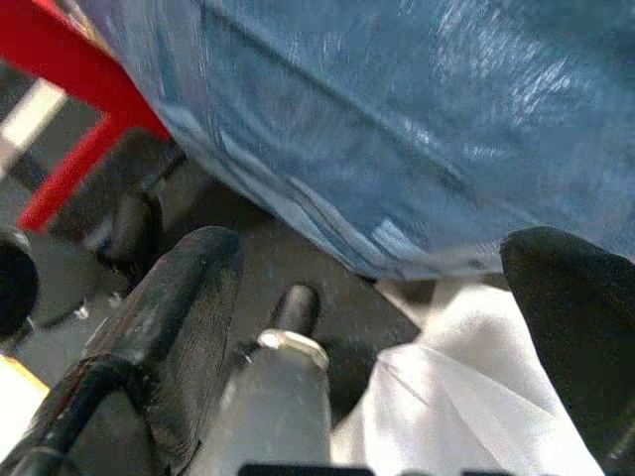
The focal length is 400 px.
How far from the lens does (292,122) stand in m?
0.198

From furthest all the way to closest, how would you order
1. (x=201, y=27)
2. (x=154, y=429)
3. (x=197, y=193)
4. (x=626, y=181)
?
1. (x=197, y=193)
2. (x=201, y=27)
3. (x=626, y=181)
4. (x=154, y=429)

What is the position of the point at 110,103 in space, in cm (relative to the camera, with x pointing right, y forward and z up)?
(-24.6, 47.0, 15.4)

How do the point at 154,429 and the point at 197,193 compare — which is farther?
the point at 197,193

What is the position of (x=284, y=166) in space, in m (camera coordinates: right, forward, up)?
(-0.022, 0.256, 0.043)

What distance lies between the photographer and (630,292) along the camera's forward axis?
0.065 metres

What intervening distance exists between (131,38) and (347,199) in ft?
0.584

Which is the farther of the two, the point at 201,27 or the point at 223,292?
the point at 201,27

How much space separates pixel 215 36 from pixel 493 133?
0.126 m

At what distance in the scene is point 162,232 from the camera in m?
0.648

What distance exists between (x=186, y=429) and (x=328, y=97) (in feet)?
0.444

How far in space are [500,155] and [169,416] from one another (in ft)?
0.436

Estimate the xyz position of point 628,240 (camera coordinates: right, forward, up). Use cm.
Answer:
(11.9, 15.1, -0.3)

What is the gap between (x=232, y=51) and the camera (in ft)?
0.585

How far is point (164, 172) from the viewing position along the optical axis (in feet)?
2.105

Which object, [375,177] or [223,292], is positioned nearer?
[223,292]

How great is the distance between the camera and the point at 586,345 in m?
0.071

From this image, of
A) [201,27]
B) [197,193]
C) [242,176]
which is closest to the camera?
[201,27]

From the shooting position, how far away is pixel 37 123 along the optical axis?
64.5 centimetres

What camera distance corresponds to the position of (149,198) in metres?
0.648

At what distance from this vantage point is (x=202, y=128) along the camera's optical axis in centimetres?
29.8

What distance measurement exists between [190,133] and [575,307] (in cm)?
32.1

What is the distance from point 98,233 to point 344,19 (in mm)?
642
